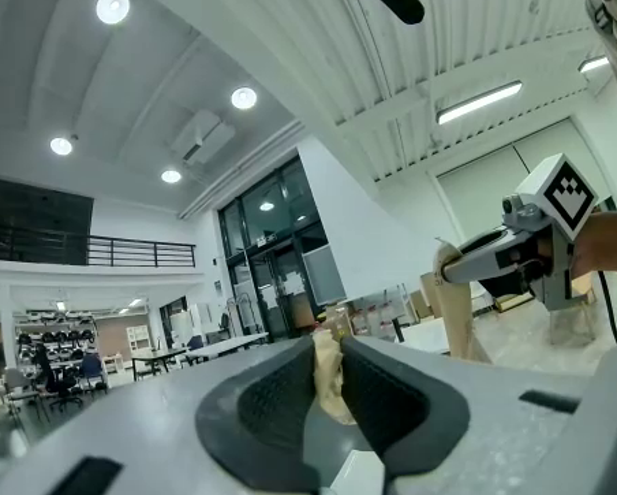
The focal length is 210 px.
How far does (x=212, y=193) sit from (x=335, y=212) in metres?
3.257

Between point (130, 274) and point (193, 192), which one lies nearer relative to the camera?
point (130, 274)

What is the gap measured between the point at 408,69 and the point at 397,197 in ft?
7.127

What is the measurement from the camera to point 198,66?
2.526 m

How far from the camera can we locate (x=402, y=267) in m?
3.178

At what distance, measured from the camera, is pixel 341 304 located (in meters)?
3.399

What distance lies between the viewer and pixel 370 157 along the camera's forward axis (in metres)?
2.562

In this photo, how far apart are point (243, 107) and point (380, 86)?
2.753m

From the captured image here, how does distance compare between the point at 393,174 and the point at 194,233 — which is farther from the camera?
the point at 194,233

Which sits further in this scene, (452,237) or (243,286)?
(243,286)

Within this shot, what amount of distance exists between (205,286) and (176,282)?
0.780m

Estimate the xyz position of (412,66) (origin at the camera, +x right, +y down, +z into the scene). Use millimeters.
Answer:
(888, -1555, 1275)

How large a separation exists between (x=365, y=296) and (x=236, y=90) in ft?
13.531

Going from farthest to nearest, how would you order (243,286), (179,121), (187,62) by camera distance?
(243,286)
(179,121)
(187,62)

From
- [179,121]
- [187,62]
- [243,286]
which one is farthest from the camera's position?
[243,286]

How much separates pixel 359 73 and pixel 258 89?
2795mm

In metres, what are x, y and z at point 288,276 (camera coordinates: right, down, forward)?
(-0.429, 0.636, 4.426)

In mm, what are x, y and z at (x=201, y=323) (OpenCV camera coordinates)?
(-2718, 1942, 4816)

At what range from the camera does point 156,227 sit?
459.0 cm

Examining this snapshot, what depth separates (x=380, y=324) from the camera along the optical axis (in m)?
2.951

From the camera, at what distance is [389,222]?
3.297 m

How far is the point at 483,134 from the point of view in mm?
2416

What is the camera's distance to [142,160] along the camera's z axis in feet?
12.279
